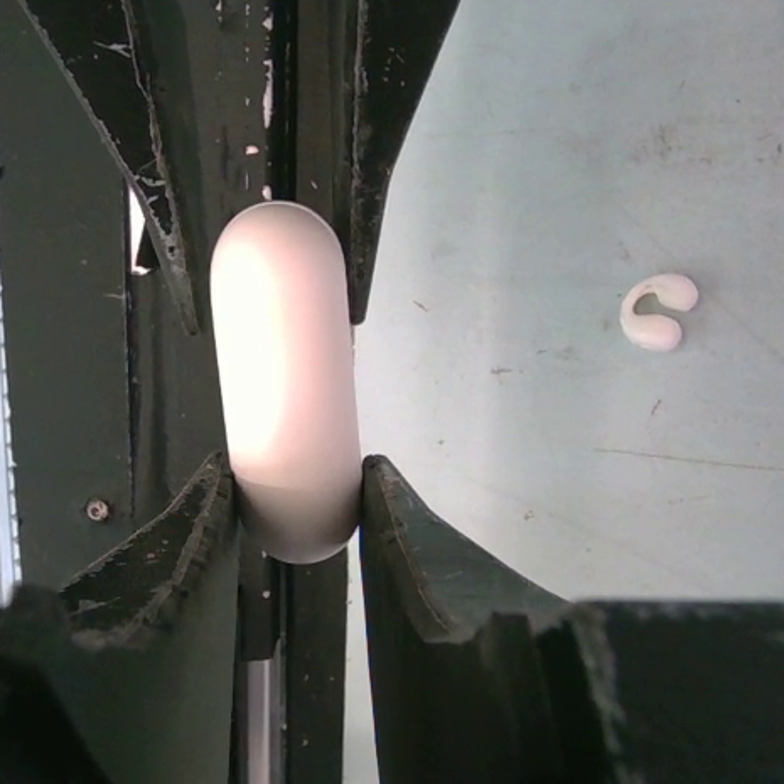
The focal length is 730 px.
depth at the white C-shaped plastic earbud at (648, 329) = 0.256 metres
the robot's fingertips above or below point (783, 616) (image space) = above
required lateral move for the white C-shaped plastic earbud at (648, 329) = right
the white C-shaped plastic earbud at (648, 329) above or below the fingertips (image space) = above
